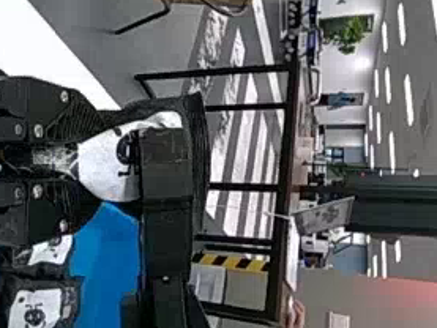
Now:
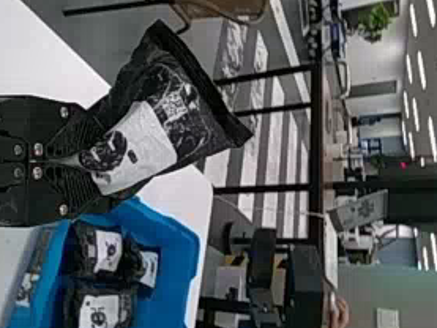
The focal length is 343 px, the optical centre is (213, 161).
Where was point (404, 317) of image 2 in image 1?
[355, 323]
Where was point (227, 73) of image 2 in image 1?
[203, 66]
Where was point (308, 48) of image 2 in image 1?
[284, 52]
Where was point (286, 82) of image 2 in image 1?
[260, 81]
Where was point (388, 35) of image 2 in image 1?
[361, 49]
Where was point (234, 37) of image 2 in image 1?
[213, 30]
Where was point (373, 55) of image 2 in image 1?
[344, 67]
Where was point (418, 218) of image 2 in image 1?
[376, 227]
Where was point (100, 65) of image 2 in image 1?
[68, 39]
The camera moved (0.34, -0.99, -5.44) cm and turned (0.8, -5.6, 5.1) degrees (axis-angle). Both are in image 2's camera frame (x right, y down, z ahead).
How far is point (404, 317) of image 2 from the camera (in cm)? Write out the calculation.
Same point in image 1: (355, 323)
Lens distortion: small
With the camera's turn undone = (355, 323) rotated by (-0.8, 5.6, -5.1) degrees = (412, 322)
Disparity in x = 412 - 404 = 8 px, too small to triangulate
Estimated depth ≈ 197.5 cm
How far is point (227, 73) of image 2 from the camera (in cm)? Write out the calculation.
Same point in image 1: (203, 66)
Lens distortion: small
With the camera's turn undone = (203, 66) rotated by (-0.8, 5.6, -5.1) degrees = (228, 71)
Disparity in y = 71 - 73 = -2 px, too small to triangulate
Estimated depth ≈ 315.1 cm
